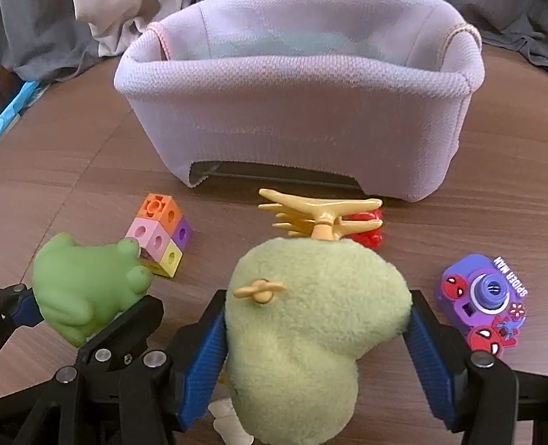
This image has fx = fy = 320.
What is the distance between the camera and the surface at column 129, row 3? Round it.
41 cm.

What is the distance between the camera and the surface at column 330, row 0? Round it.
22 cm.

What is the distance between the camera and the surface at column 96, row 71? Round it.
50 cm.

